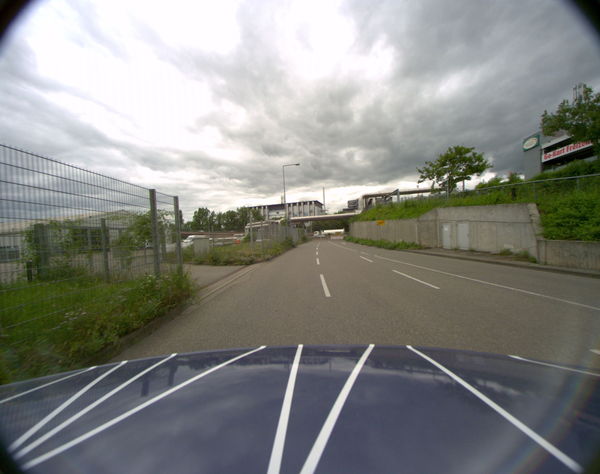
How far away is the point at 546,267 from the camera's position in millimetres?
7953

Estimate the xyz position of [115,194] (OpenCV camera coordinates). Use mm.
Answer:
(-3284, -787, 3732)

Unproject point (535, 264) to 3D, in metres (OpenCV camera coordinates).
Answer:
(9.29, 1.01, 8.37)

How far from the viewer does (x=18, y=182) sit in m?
2.46

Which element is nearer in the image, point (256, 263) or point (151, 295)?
point (151, 295)

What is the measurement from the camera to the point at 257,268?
11.0 metres

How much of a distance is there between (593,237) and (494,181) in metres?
14.8

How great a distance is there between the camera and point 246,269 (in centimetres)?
1106

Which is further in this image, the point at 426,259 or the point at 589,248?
the point at 426,259

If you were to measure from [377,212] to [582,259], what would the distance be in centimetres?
2705

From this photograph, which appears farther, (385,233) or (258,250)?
(385,233)

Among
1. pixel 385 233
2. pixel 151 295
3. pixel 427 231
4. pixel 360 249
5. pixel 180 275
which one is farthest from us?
pixel 385 233

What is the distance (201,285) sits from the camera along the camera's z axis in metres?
7.42

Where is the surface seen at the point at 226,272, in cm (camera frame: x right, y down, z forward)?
(-360, 159, 1019)

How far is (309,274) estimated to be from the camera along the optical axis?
8587mm

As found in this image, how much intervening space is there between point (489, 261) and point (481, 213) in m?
4.55

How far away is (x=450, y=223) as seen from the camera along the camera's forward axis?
51.1 feet

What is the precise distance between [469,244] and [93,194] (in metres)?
17.8

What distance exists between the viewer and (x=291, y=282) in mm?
7654

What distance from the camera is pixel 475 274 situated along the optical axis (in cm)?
763

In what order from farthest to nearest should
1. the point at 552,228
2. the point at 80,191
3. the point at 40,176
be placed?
1. the point at 552,228
2. the point at 80,191
3. the point at 40,176

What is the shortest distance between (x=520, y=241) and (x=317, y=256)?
35.9 feet

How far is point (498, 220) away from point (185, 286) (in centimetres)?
1552
